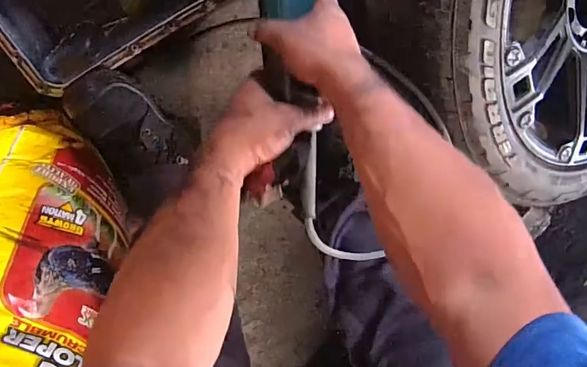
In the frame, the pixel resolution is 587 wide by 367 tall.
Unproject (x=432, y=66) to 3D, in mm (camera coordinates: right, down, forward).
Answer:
(169, -134, 510)

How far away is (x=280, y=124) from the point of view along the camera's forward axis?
431mm

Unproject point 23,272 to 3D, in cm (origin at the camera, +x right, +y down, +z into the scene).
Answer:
(-30.3, 10.8, 44.5)

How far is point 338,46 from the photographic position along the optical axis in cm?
40.0

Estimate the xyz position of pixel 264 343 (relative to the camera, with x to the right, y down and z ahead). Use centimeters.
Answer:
(-7.2, 47.0, 127.0)

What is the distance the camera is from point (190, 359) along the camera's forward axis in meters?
0.309

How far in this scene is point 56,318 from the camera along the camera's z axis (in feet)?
1.434

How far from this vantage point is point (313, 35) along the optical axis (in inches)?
16.09

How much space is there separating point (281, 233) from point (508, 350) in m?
0.773

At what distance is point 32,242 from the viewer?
482mm

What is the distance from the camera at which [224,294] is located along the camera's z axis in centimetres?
35.2

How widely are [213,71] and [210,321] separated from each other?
482mm

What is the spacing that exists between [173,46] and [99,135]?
0.638 ft

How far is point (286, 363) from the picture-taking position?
53.39 inches

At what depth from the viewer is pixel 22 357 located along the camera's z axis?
373mm
